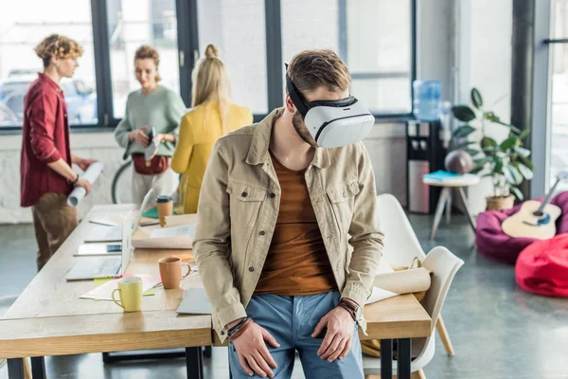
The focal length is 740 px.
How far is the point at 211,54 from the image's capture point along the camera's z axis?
3992mm

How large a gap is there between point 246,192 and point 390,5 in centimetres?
594

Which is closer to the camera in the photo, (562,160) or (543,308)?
(543,308)

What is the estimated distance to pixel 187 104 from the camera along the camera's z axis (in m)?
7.55

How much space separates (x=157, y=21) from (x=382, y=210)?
4630 mm

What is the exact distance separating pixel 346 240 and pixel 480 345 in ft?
6.77

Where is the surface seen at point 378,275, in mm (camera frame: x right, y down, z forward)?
(315, 287, 2484)

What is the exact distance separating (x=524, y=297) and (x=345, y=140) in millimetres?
3136

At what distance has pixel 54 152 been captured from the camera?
4035 millimetres

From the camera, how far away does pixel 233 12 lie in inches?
298

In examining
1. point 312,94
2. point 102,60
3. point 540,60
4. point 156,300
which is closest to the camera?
point 312,94

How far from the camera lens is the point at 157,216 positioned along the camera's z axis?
355 centimetres

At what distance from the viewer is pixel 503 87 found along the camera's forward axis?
677 cm

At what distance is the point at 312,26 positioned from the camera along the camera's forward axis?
7.69 m

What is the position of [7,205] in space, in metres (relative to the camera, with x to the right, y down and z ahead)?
(-2.79, 0.16, 7.48)

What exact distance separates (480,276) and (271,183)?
3419mm

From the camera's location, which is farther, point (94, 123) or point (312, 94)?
point (94, 123)

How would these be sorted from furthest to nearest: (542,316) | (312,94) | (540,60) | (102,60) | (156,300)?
(102,60), (540,60), (542,316), (156,300), (312,94)

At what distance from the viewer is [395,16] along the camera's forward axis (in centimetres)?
770

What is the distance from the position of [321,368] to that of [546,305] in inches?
114

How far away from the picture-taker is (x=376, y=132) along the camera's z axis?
7.62 metres

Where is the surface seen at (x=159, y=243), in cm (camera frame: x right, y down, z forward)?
(-51, 22, 303)

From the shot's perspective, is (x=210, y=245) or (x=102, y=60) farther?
(x=102, y=60)
